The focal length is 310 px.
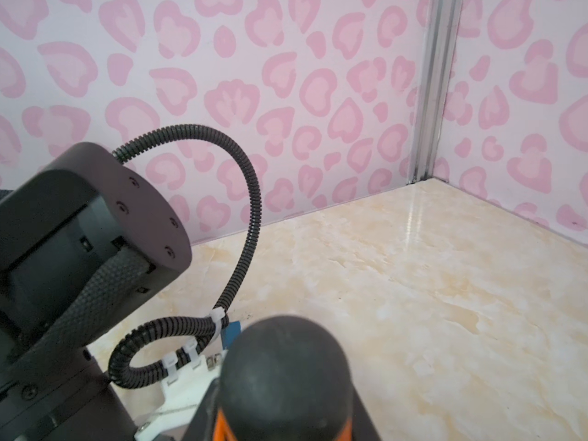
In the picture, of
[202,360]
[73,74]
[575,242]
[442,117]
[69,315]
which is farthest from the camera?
[442,117]

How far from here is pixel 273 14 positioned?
1.479 ft

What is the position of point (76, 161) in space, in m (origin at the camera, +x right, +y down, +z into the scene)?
(-0.084, -0.021, 0.113)

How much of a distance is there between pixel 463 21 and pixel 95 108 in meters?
0.593

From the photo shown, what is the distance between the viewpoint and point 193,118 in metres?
0.465

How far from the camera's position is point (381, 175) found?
655 mm

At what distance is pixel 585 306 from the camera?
1.091 feet

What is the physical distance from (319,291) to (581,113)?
403 mm

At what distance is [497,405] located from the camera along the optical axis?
252 millimetres

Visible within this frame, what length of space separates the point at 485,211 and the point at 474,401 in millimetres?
319

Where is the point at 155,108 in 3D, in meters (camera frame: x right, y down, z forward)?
(-0.203, -0.152, 0.438)

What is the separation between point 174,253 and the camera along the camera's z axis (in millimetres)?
140

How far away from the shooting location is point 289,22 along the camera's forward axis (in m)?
0.464

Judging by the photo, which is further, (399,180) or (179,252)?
(399,180)

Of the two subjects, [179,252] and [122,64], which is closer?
[179,252]

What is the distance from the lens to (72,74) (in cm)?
38.4

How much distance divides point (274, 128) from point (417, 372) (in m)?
0.392

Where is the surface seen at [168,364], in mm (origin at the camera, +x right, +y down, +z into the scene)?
(-73, 77, 173)

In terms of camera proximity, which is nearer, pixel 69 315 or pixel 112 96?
pixel 69 315

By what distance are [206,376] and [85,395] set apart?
6.9 centimetres

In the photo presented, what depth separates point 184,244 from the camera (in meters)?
0.155

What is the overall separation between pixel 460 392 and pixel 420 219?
27.0cm

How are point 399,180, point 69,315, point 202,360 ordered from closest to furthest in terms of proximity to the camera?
point 69,315
point 202,360
point 399,180
